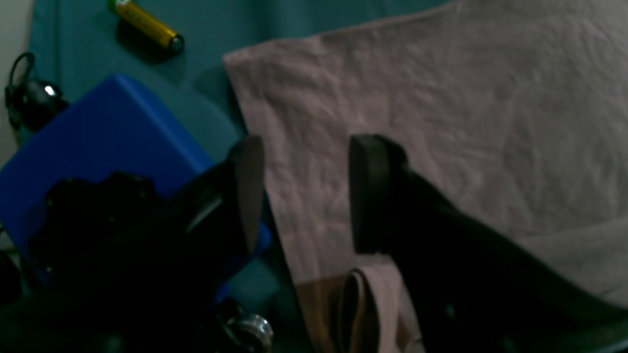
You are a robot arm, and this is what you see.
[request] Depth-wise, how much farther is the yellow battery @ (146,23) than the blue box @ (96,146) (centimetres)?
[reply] approx. 3.3 centimeters
